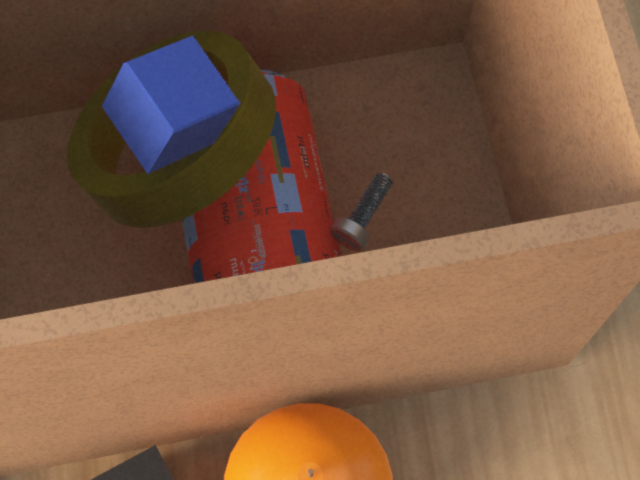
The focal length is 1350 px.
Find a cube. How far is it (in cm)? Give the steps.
Location: (170, 103)
Edge pixels: (122, 135), (216, 71)
Size in pixels = √((216 - 122)² + (135 - 71)²) = 114 px
True size ≈ 4.8 cm
Distance = focal length × true size / size in pixels = 1350 × 4.8 / 114 = 56.8 cm
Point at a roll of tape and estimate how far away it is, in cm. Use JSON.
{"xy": [187, 173], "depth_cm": 58.9}
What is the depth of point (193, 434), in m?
0.667
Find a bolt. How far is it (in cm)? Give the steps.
Location: (362, 214)
Edge pixels: (342, 245), (386, 175)
Size in pixels = √((386 - 342)² + (245 - 175)²) = 83 px
True size ≈ 4.1 cm
Distance = focal length × true size / size in pixels = 1350 × 4.1 / 83 = 66.7 cm
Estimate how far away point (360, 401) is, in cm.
67.5
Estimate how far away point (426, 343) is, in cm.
58.7
